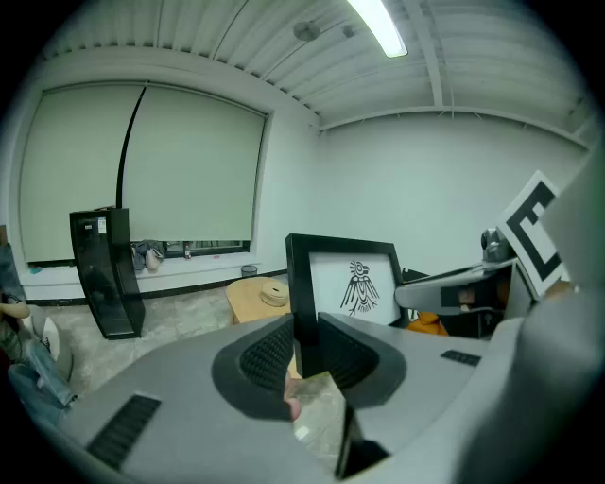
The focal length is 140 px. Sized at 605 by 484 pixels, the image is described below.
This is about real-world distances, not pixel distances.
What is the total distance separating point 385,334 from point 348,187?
7.358 ft

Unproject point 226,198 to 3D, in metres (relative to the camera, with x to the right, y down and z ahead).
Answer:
(-0.986, -0.588, 1.684)

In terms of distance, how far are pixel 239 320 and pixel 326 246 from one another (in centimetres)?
83.7

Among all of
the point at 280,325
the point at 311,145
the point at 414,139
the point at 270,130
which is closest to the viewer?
the point at 280,325

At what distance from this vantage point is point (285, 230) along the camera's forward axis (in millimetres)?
2228

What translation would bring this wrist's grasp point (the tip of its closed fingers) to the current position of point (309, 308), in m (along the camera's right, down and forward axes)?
(-0.002, 0.000, -0.001)

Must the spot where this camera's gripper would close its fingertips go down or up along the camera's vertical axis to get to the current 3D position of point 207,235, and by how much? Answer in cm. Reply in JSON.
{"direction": "up", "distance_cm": 14.6}

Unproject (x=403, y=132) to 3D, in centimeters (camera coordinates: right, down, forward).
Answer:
(134.4, -147.5, 138.1)

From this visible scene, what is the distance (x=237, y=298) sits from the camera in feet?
3.039

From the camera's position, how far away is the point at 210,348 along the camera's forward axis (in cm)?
5.6

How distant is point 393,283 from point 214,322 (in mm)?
1522

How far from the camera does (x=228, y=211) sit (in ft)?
5.693

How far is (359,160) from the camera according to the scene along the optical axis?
1.855 metres

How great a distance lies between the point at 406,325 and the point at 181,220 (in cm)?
202.8

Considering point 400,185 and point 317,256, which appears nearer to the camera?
point 317,256

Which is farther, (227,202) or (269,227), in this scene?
(269,227)

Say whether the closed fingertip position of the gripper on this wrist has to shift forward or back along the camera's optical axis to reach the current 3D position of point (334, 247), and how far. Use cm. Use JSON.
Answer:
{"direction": "forward", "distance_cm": 2.3}

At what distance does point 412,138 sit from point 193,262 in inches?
125.47

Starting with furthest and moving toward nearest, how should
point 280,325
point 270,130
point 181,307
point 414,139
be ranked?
point 270,130, point 414,139, point 181,307, point 280,325

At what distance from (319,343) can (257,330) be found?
2.24 inches

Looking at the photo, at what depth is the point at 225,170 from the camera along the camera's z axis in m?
1.596

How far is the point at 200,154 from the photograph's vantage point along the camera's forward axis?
1.348 m

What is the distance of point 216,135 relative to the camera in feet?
4.564

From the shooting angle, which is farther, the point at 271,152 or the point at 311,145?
the point at 311,145

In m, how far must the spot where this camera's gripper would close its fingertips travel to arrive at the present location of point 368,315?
0.065

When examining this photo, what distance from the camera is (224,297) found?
153.7 centimetres

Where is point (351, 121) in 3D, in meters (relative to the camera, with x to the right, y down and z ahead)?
(0.757, -1.891, 1.752)
